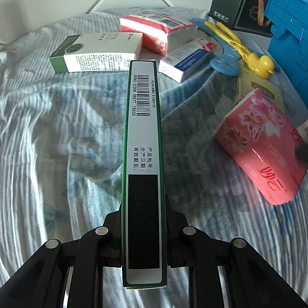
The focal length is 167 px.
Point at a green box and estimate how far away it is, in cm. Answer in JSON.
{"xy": [142, 160], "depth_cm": 8.0}
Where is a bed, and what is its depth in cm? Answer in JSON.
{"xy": [14, 160], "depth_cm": 16.3}
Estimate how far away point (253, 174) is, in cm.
15.1
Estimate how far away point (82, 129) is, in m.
0.182
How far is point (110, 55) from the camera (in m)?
0.197
